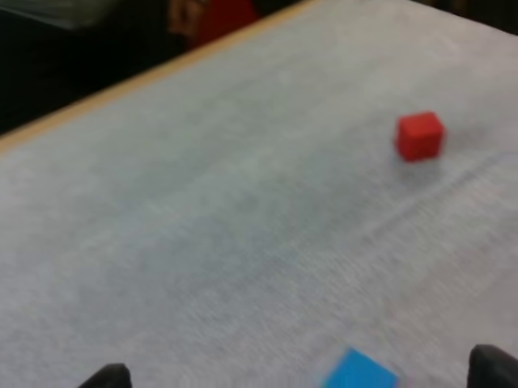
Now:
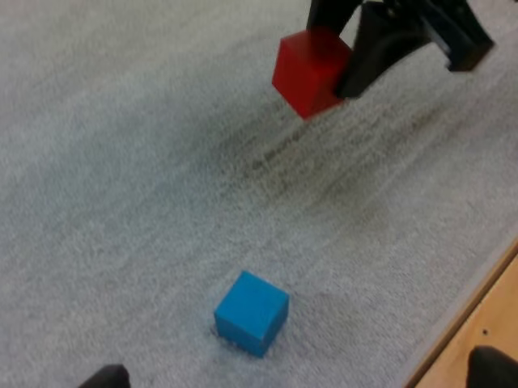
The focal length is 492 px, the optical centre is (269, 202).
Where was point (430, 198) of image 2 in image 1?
out of view
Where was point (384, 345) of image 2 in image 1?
out of view
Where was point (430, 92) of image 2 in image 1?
out of view
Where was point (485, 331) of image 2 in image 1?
out of view
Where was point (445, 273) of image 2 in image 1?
out of view
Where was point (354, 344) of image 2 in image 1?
out of view
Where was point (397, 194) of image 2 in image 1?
out of view
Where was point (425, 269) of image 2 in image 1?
out of view
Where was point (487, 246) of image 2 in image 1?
out of view
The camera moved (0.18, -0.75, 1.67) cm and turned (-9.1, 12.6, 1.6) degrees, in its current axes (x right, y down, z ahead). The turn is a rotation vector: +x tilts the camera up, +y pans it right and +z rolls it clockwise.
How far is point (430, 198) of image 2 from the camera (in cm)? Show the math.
Same point in image 1: out of view, so can't triangulate
Depth by eye ≈ 35.3 cm
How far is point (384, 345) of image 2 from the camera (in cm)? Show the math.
Same point in image 1: out of view, so can't triangulate
Depth by eye ≈ 28.9 cm
